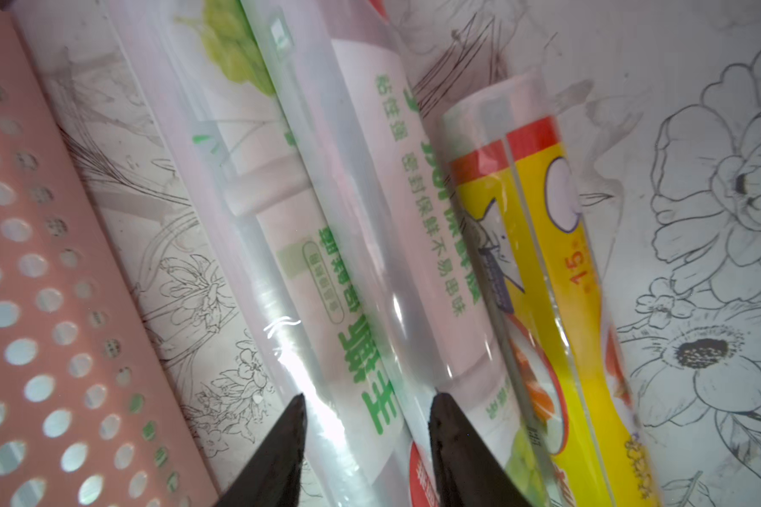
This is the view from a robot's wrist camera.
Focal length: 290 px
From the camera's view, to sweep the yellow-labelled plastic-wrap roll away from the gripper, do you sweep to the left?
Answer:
no
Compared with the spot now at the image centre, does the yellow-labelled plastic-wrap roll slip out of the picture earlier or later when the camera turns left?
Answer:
earlier
